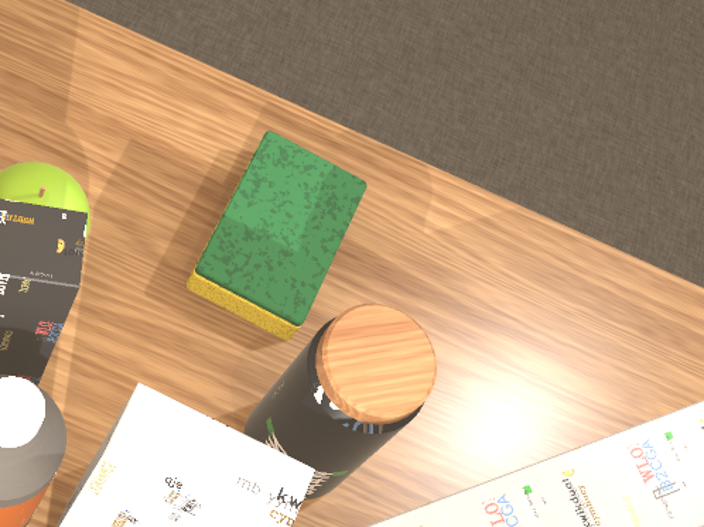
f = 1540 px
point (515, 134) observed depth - 6 ft.
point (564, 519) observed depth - 2 ft.
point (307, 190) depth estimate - 3 ft.
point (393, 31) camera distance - 6 ft.
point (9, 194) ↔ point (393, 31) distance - 4 ft.
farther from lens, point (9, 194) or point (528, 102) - Point (528, 102).
